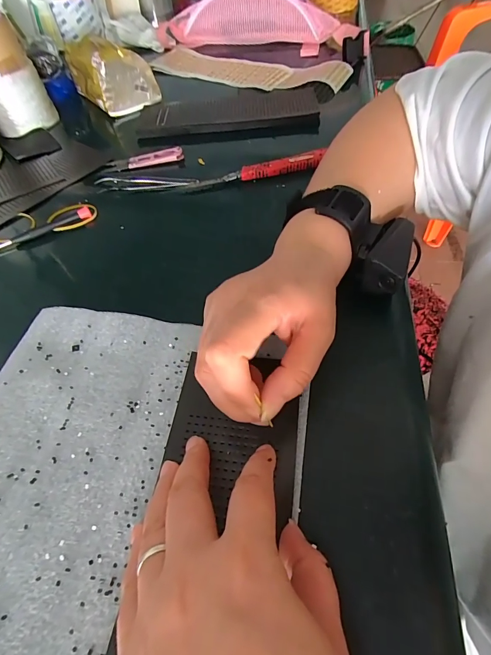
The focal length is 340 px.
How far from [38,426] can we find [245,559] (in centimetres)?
17.8

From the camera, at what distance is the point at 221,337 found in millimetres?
164

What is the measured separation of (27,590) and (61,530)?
0.092 ft

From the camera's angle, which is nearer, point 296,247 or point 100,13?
point 296,247

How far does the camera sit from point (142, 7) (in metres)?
0.78

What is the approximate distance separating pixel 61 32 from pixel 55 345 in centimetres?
74.5

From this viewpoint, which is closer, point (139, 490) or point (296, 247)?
point (139, 490)

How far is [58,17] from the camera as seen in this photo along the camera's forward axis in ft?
2.12

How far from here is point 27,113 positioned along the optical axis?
0.48 m

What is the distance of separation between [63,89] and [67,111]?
0.101 feet

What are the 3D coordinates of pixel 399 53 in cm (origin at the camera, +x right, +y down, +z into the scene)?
(61.2, -108.8, 132.9)

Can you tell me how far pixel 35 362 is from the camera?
0.845 ft

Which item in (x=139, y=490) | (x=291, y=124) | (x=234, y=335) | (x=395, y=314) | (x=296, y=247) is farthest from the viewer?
(x=291, y=124)

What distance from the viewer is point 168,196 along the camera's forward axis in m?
0.39

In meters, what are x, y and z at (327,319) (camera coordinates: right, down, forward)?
(0.049, -0.005, 0.201)

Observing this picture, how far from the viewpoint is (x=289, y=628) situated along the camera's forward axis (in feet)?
0.34

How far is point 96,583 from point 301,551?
109 millimetres

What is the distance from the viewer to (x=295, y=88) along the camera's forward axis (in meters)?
0.51

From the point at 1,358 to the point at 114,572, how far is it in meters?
0.30

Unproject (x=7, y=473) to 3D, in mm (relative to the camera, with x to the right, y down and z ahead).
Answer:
(-148, 91, 209)

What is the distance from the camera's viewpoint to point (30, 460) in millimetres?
214

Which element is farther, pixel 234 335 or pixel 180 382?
pixel 180 382

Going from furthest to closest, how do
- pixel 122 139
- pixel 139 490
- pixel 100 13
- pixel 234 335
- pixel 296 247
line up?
pixel 100 13, pixel 122 139, pixel 296 247, pixel 139 490, pixel 234 335
